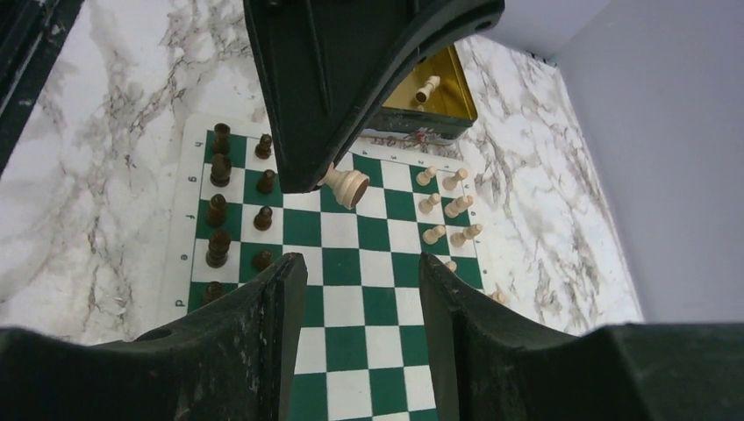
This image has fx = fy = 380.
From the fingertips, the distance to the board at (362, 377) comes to 21.7 cm.
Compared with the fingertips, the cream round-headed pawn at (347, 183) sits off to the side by 0.6 cm to the left.
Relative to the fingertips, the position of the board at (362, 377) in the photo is lower.
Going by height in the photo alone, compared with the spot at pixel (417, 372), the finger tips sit higher.
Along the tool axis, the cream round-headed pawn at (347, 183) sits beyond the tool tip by 3.3 cm.
